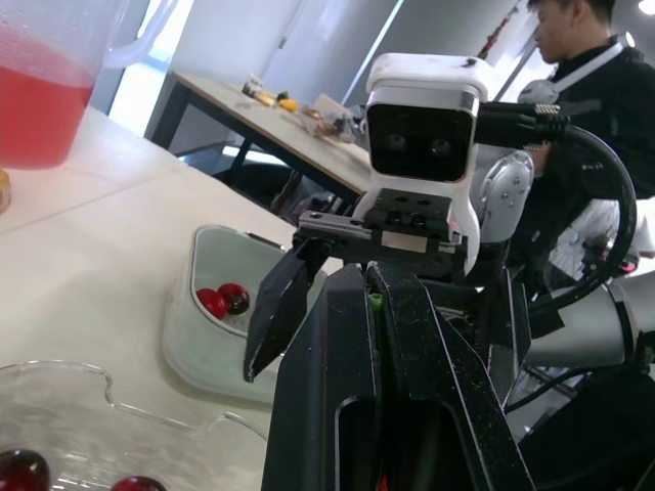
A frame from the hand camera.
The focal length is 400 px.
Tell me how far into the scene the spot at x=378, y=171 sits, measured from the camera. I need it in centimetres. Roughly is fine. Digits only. 18
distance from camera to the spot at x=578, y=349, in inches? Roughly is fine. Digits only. 12
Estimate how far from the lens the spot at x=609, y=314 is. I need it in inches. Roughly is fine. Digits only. 12
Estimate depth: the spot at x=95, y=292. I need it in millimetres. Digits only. 334
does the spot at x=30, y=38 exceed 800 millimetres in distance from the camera no
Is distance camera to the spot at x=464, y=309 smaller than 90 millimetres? no
